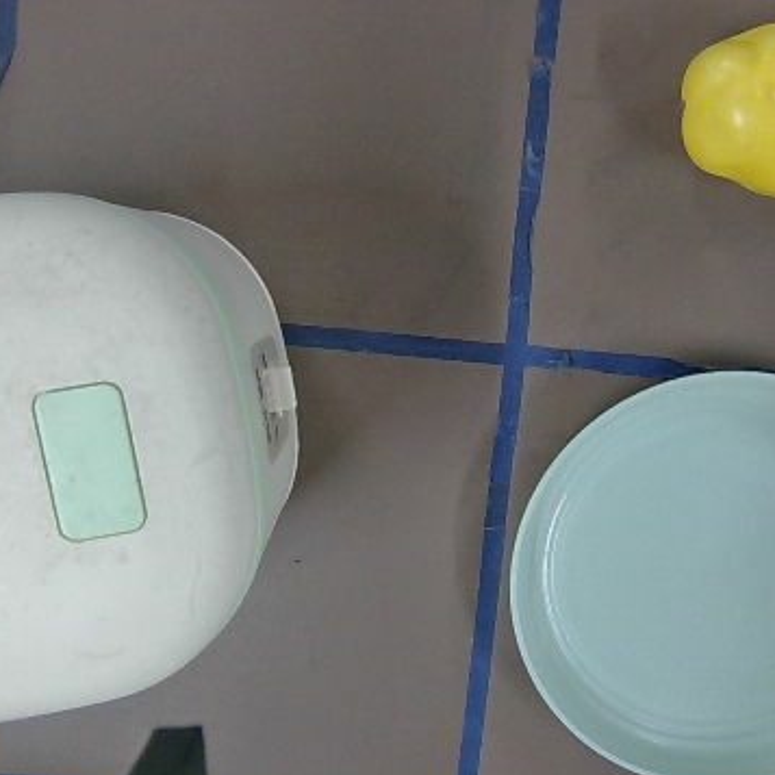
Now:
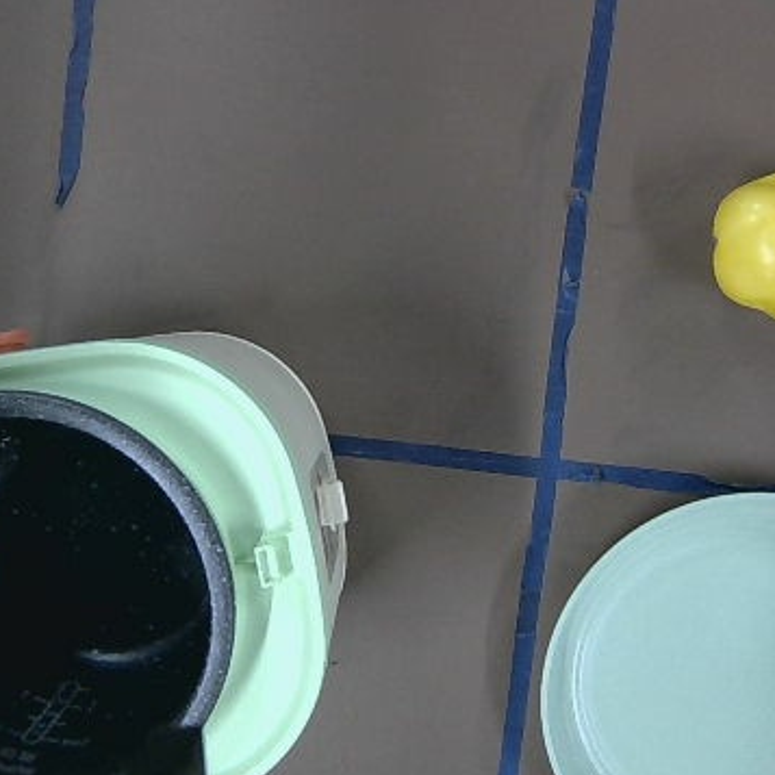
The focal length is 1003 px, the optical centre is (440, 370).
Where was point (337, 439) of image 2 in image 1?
[292, 328]
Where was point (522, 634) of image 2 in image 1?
[491, 529]
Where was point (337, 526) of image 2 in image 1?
[286, 412]
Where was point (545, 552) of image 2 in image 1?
[514, 443]
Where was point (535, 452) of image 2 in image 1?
[500, 338]
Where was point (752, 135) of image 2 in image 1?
out of view
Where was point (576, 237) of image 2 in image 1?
[539, 110]
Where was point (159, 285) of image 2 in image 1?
[102, 170]
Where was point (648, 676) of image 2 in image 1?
[621, 566]
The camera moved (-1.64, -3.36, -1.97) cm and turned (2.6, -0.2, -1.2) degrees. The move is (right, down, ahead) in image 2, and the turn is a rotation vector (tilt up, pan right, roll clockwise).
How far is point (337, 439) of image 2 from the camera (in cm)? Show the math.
Match in image 1: (292, 328)
Lens distortion: small
With the camera's turn undone = (292, 328) rotated by (-2.6, 0.2, 1.2) degrees = (296, 370)
Parallax in y = 370 - 439 = -69 px
Pixels from centre = 370 - 370 = 0 px
Depth = (focal length · move down - pixels from centre · move ahead) / parallax = (1003 · (-3.36) - 0 · (-1.97)) / (-69) = (-3370.08 - 0) / (-69) = -3370.08 / (-69) = 48.8 cm
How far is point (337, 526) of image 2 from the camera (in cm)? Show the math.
Match in image 1: (286, 412)
Lens distortion: small
With the camera's turn undone = (286, 412) rotated by (-2.6, 0.2, 1.2) degrees = (288, 454)
Parallax in y = 454 - 526 = -72 px
Pixels from centre = 454 - 370 = 84 px
Depth = (focal length · move down - pixels from centre · move ahead) / parallax = (1003 · (-3.36) - 84 · (-1.97)) / (-72) = (-3370.08 - (-165.48)) / (-72) = -3204.6 / (-72) = 44.5 cm
